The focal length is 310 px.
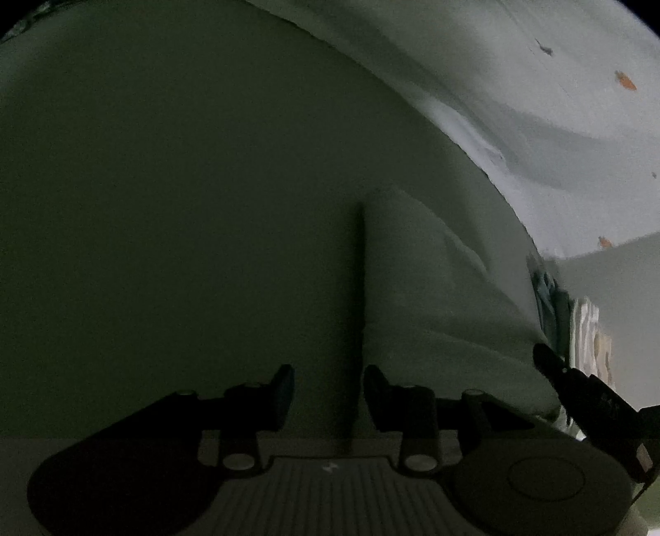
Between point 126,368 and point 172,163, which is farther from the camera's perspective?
point 172,163

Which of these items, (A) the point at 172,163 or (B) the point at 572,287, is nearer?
(A) the point at 172,163

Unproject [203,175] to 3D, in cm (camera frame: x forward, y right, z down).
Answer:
(20.3, -9.4, -9.2)

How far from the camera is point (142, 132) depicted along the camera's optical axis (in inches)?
7.07

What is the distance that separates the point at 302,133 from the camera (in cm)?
27.6

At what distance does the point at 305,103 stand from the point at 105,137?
8.58 inches

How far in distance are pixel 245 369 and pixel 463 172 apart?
52.0cm

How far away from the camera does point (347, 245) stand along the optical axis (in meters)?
0.267

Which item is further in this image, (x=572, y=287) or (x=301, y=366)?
(x=572, y=287)

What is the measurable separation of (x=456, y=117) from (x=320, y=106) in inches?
12.86

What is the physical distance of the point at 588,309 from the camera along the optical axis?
48.2cm

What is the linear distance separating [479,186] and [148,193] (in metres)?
0.575

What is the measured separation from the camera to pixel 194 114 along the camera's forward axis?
0.210m

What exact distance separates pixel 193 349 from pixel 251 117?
213 mm

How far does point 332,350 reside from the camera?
22.8cm

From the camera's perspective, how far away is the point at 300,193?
0.253 metres

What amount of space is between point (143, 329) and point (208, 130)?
0.169 meters

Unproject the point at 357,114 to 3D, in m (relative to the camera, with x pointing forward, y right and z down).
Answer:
(0.346, 0.038, -0.240)

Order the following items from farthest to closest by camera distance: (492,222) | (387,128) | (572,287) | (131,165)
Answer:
1. (572,287)
2. (492,222)
3. (387,128)
4. (131,165)

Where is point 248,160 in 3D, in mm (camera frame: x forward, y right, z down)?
(230, -66, -114)

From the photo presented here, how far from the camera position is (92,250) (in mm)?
146

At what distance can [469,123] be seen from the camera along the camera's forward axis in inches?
18.78

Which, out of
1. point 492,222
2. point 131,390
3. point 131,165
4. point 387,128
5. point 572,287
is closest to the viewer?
point 131,390
